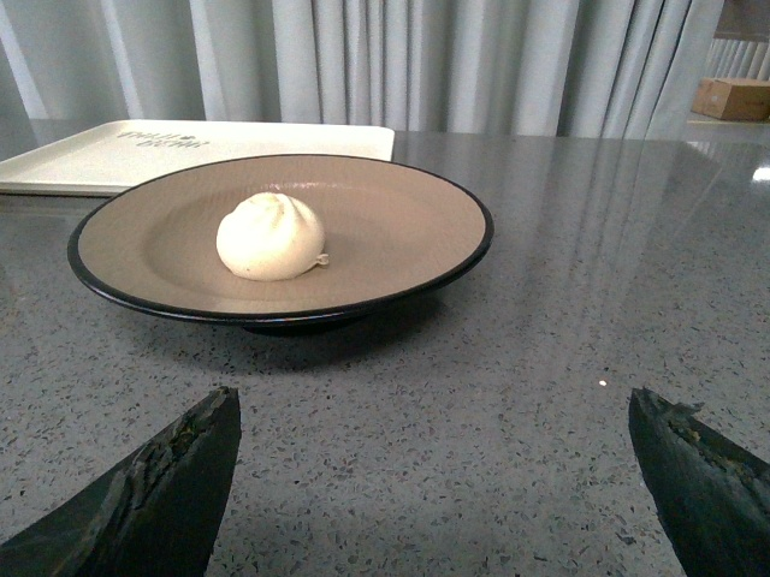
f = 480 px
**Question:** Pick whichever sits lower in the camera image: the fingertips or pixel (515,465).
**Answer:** pixel (515,465)

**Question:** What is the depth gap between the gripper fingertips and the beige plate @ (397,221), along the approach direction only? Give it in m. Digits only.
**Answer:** 0.216

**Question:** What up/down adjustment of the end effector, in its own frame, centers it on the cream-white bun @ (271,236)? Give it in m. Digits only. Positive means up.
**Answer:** -0.023

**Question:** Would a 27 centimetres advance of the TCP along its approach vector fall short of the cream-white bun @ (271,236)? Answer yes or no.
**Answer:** no

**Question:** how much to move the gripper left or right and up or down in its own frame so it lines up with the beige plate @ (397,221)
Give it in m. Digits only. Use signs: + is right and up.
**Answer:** -0.001, -0.045

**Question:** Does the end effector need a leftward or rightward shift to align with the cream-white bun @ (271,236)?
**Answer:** left

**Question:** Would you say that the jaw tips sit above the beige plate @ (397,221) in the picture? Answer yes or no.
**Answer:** no

